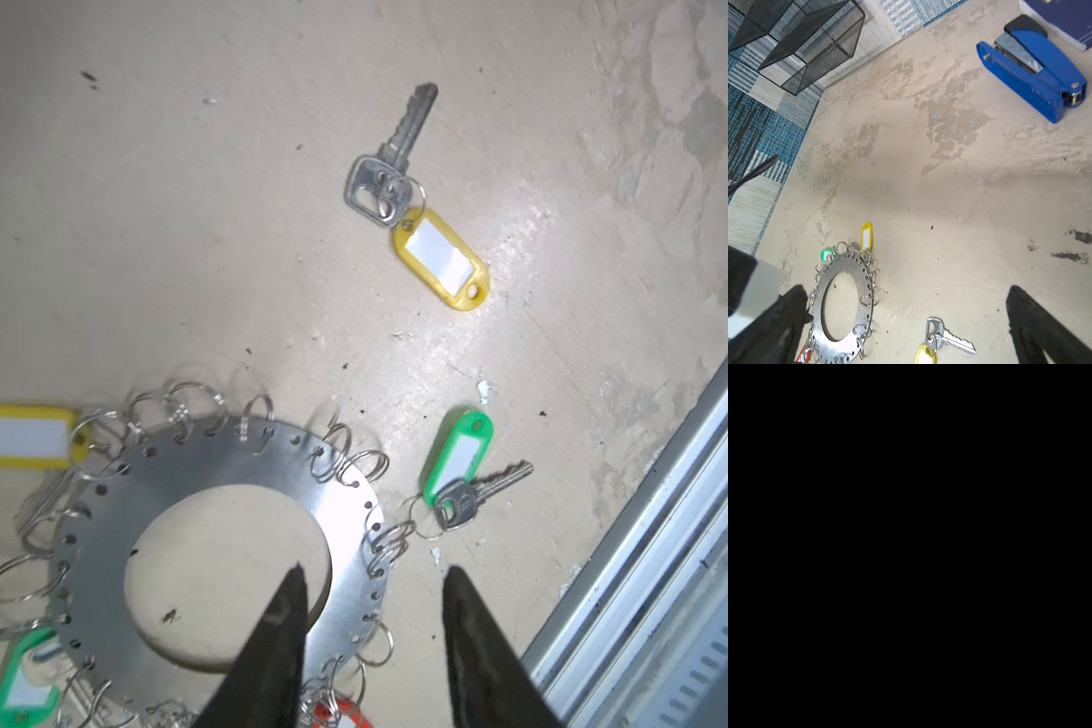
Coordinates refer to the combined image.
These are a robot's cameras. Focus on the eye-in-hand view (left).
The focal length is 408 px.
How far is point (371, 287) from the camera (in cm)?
16.8
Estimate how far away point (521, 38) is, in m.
0.160
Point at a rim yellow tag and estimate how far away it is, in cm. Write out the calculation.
Location: (3, 434)
Opposite edges: (14, 468), (16, 404)
Apparent size = sqrt((16 - 14)^2 + (468 - 404)^2) = 64 px
Actual size: about 2.3 cm
Distance from the camera = focal length * actual size / apparent size = 408 * 2.3 / 64 = 14.7 cm
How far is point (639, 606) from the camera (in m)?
0.242
